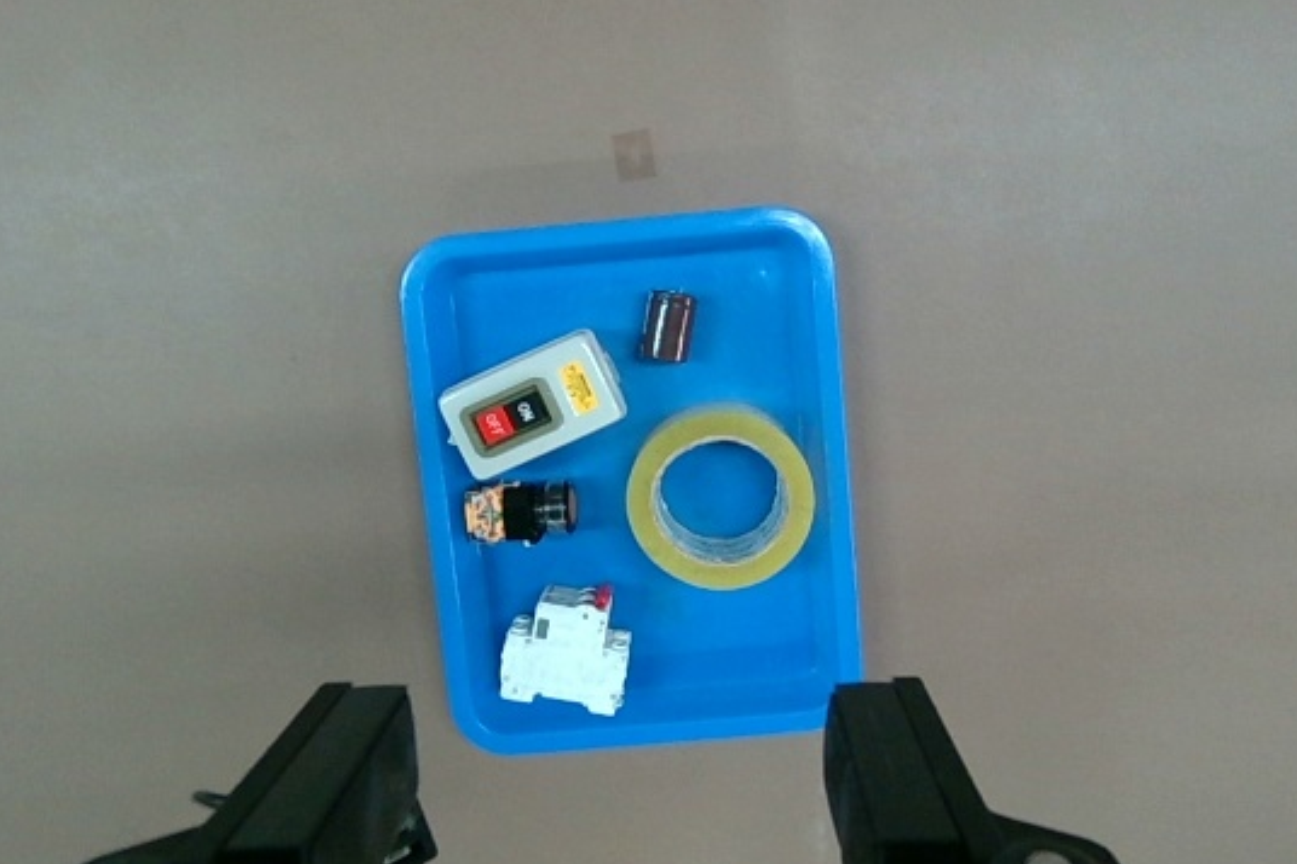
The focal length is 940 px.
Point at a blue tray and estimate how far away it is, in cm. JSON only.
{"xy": [751, 659], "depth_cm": 62.3}
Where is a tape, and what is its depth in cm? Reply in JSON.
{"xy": [717, 562], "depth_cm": 57.2}
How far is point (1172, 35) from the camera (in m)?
0.58
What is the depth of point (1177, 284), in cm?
59.5
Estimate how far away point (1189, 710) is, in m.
0.63
